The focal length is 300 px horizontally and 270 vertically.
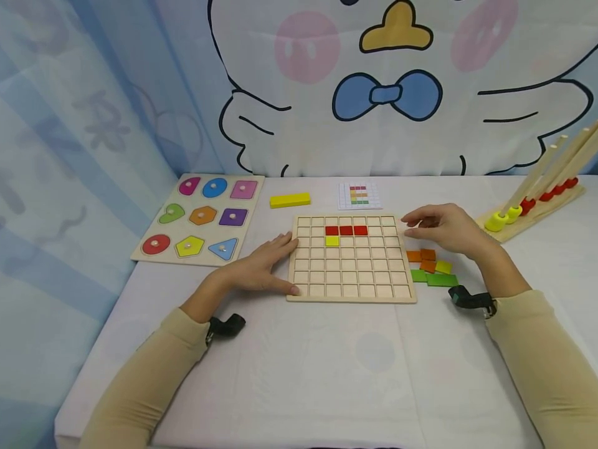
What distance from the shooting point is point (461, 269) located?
0.545m

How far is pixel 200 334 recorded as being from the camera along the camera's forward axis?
17.51 inches

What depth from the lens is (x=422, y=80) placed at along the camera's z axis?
0.565m

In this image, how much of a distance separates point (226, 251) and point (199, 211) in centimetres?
15.0

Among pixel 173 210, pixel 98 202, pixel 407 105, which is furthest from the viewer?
pixel 173 210

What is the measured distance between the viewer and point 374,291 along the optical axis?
0.533m

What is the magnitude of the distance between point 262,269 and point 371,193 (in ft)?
1.118

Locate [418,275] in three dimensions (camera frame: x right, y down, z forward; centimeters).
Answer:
(21.6, 10.2, 54.5)

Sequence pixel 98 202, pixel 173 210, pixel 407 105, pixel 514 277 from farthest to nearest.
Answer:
pixel 173 210, pixel 407 105, pixel 98 202, pixel 514 277

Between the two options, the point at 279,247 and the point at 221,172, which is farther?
the point at 221,172

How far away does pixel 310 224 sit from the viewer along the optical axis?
64.8 cm

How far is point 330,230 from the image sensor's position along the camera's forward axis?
2.073 ft

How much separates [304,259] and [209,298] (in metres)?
0.205

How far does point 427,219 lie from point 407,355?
27.0cm

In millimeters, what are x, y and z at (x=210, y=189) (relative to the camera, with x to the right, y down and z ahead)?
(-216, -93, 736)

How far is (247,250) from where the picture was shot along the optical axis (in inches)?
24.17

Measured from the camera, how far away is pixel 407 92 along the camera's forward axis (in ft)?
1.957

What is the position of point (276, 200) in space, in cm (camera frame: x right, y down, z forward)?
(-5.2, -6.0, 69.7)

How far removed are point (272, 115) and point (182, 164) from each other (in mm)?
291

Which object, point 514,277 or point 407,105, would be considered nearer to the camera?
point 514,277

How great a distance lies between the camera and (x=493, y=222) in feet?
1.894

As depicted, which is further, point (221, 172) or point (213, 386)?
point (221, 172)

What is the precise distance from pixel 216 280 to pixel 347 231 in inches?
11.42
